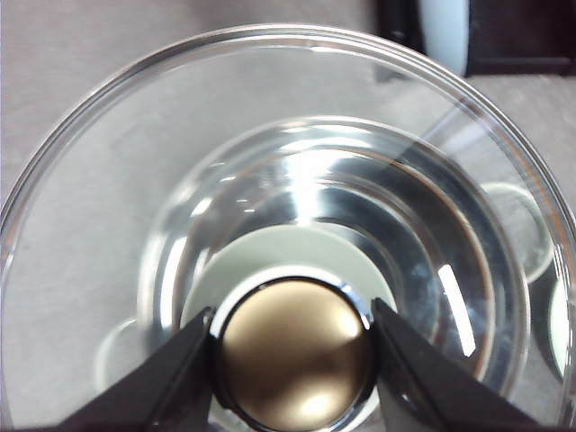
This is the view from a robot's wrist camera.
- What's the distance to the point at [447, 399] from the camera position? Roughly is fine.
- about 0.08 meters
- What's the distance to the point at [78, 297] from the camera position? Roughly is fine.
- about 0.39 meters
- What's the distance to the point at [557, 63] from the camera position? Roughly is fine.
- about 0.41 meters
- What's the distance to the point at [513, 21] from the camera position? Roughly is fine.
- about 0.43 meters
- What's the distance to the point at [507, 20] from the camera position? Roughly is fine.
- about 0.43 meters
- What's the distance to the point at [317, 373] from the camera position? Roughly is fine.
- about 0.10 meters
